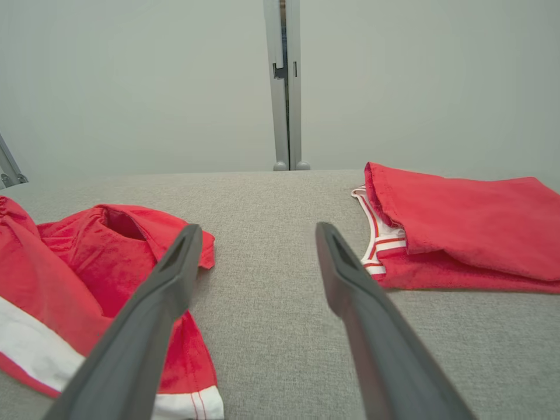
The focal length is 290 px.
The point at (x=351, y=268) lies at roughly 0.089 m from the camera.
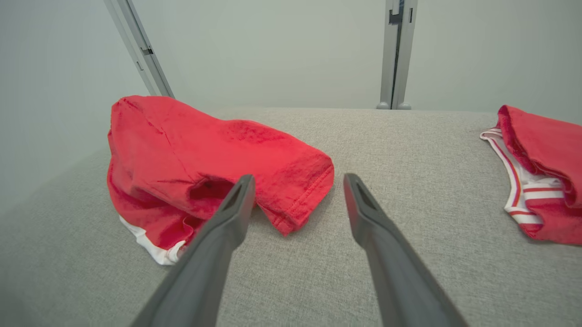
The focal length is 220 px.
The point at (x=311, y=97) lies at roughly 0.837 m from the camera.
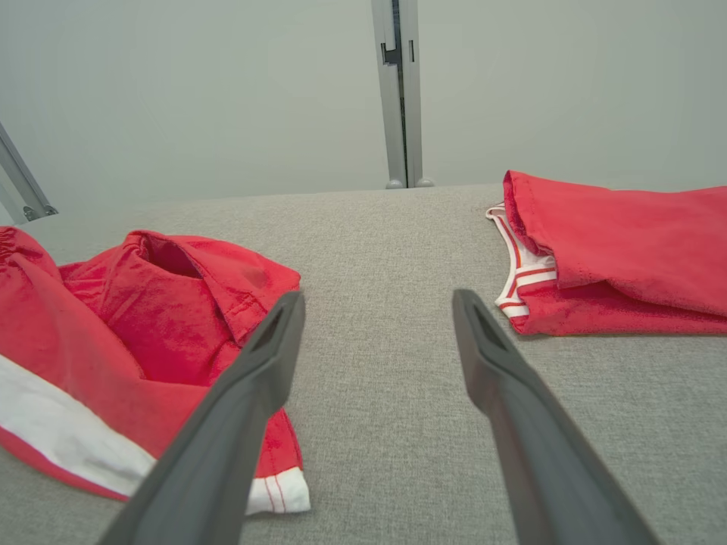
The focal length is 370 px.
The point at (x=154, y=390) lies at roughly 0.188 m from the camera.
